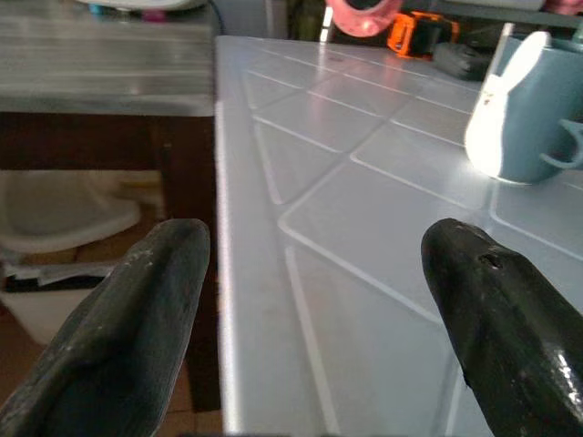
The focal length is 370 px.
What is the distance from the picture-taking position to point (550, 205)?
0.260 meters

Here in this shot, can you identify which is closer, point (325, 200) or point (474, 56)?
point (325, 200)

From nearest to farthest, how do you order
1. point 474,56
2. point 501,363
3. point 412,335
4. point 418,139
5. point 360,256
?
1. point 501,363
2. point 412,335
3. point 360,256
4. point 418,139
5. point 474,56

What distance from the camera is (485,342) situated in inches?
2.76

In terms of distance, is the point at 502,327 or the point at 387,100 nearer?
the point at 502,327

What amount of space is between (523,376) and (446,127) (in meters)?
0.350

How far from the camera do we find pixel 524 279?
0.228 ft

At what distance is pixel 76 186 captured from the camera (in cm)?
90.9

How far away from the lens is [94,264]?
80.1 centimetres

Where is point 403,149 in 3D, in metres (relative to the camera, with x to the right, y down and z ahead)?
(0.091, -0.058, 0.311)

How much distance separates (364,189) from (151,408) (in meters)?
0.205

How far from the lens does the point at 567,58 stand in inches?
8.68

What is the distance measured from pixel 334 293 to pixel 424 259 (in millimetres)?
72

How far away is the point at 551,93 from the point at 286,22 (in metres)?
0.804

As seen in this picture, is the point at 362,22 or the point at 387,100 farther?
the point at 362,22

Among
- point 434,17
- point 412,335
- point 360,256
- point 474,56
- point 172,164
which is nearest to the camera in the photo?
point 412,335

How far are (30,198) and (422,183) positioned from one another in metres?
0.935

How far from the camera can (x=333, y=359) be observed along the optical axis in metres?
0.140

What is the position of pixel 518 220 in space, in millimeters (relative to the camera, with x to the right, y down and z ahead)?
(145, 1, 238)

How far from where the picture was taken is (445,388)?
0.134 meters

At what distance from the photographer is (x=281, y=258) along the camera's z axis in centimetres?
18.6

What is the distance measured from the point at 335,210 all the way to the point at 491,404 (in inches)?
6.37

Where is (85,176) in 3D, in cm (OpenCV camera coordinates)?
(-53.5, -10.8, 93.4)
